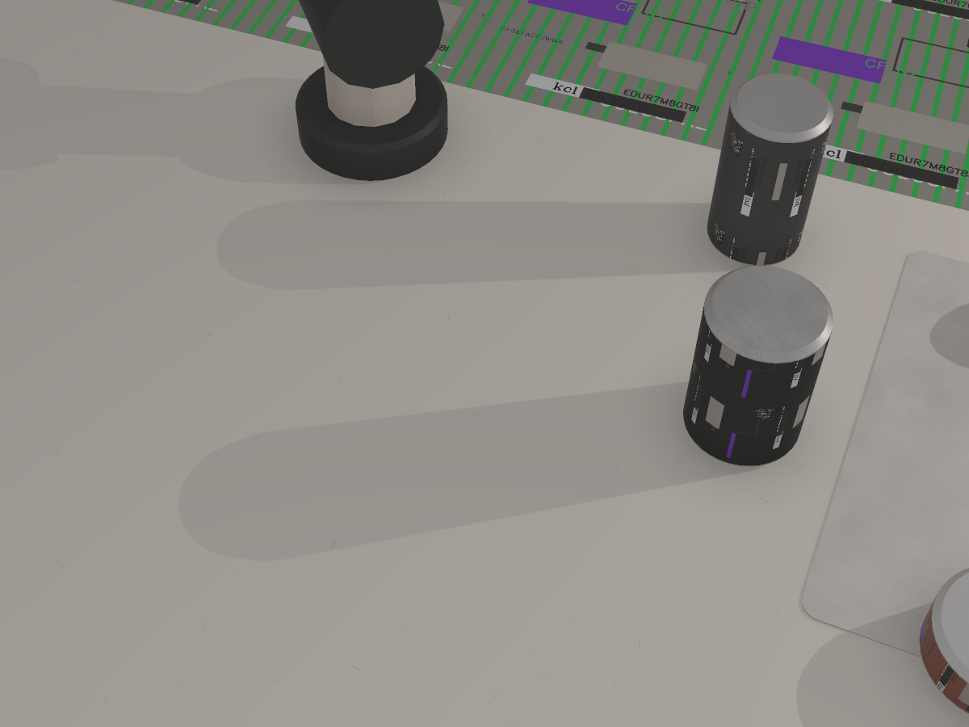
Query: Would pixel (x=765, y=72) be farther from the viewpoint than the can at (x=768, y=168)? (yes/no)
Result: yes
Query: Let me know the depth of pixel (x=364, y=479).
Result: Roughly 84.6 centimetres from the viewpoint.
Query: Check if pixel (x=809, y=293) is closer to camera than pixel (x=305, y=140). (yes/no)
Result: yes
Query: how much further is pixel (x=868, y=229) than pixel (x=767, y=297) from the cam
Result: Close to 19.0 centimetres.
Query: What distance is there between pixel (x=765, y=72) and the can at (x=768, y=168)?
Result: Approximately 128.3 centimetres.
Query: What depth does the camera see pixel (x=769, y=88) at?
Result: Its depth is about 89.3 centimetres.
Query: How far off is pixel (x=305, y=140) from pixel (x=364, y=479)?
Result: Roughly 29.3 centimetres.
